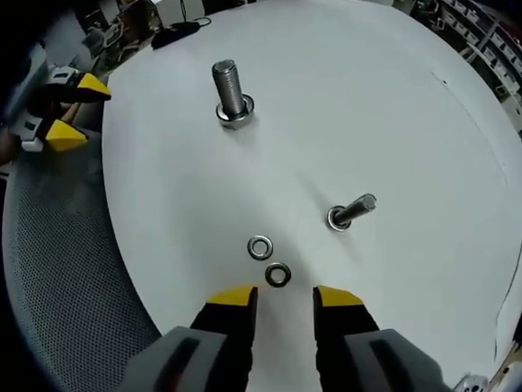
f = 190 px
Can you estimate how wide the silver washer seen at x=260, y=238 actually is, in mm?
About 19 millimetres, judging by the image.
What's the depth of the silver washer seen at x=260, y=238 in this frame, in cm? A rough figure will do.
About 14 centimetres from the camera.
